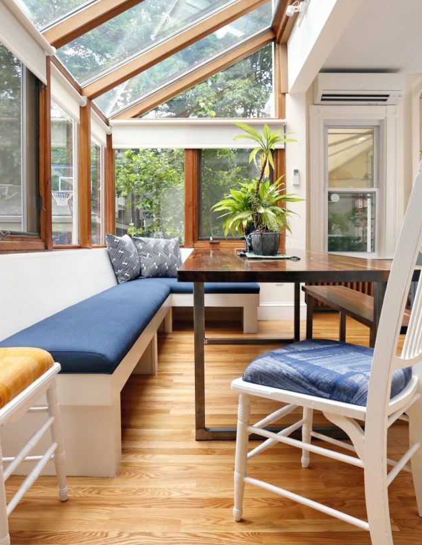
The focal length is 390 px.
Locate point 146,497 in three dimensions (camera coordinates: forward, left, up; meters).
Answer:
(1.33, 0.21, -0.75)

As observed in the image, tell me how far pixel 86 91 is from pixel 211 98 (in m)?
1.60

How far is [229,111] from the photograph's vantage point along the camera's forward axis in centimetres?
457

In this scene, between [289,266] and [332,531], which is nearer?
[332,531]

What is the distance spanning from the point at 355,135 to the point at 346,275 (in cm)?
388

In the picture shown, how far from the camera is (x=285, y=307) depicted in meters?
4.44

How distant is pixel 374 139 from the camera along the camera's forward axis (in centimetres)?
468

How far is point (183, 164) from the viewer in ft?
14.8

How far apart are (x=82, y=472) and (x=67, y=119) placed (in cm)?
284

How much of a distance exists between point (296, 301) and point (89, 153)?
234cm

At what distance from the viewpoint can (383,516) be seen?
0.94 meters

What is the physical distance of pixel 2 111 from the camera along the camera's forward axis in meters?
2.09

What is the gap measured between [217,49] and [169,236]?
2.17m

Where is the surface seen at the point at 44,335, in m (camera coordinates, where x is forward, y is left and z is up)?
(1.53, 0.65, -0.25)

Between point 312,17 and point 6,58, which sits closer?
point 6,58

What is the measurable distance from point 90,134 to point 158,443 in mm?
2992

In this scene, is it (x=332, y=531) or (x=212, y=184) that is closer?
(x=332, y=531)

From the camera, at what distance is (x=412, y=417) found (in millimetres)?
1183

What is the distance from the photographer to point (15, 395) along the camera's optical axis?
3.30 feet

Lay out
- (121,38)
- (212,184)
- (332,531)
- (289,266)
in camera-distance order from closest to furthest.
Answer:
(332,531), (289,266), (121,38), (212,184)

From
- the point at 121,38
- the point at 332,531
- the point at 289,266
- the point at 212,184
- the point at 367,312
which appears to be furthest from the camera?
the point at 212,184

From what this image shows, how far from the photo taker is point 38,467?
111 cm

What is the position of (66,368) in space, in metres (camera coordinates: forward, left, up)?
(1.37, 0.50, -0.33)
